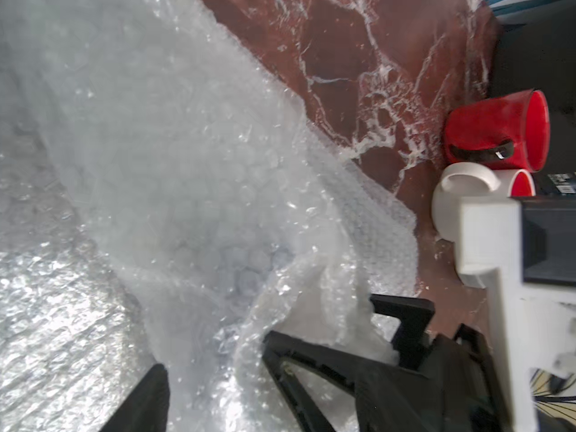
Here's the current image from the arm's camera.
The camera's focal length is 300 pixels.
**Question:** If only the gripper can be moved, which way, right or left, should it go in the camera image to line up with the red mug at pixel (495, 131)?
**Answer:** Right

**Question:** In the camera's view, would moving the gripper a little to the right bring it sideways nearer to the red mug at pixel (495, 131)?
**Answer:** Yes

